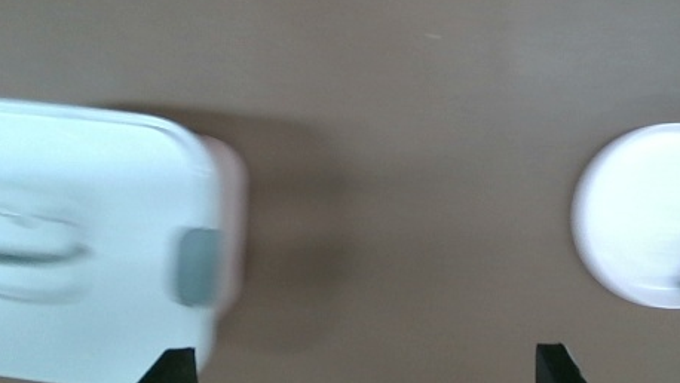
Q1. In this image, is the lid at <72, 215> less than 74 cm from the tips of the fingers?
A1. Yes.

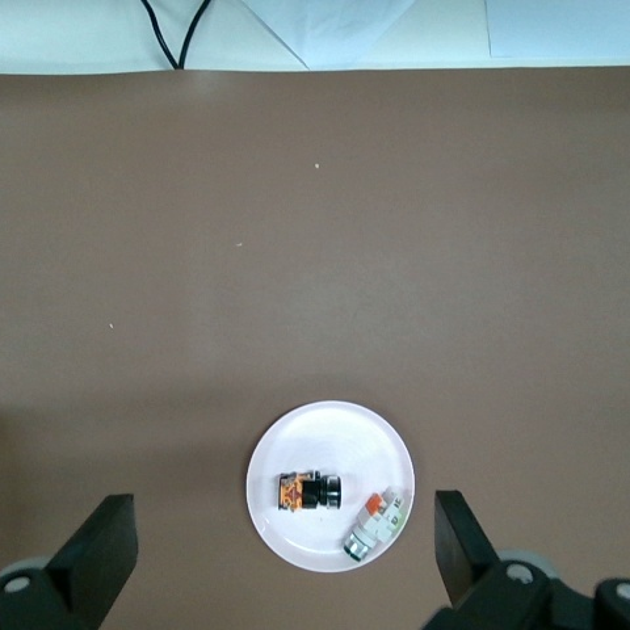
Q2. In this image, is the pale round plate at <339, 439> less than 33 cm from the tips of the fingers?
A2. No.

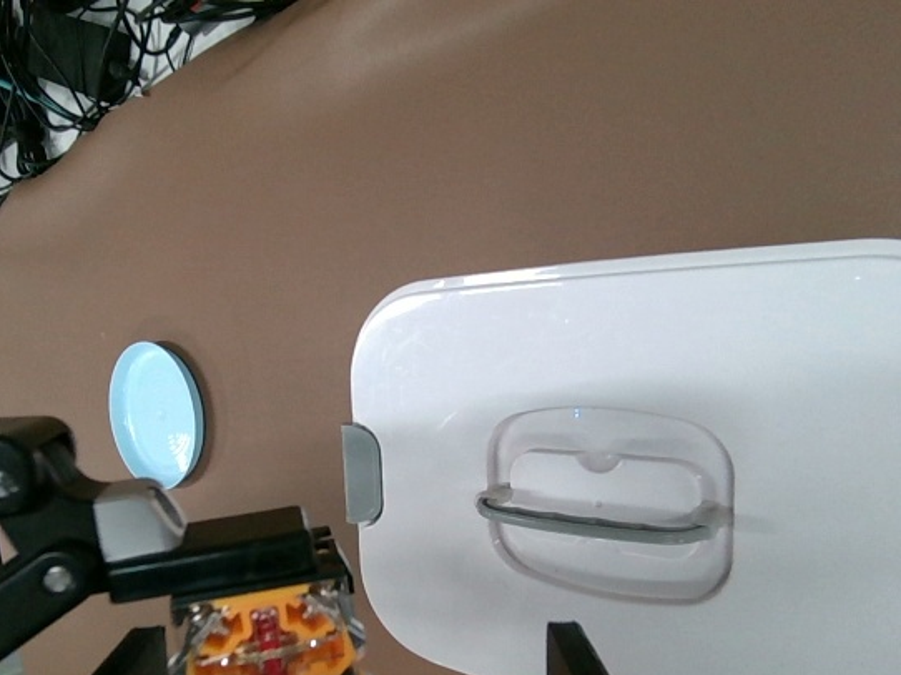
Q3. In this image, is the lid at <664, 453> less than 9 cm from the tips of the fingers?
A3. No.

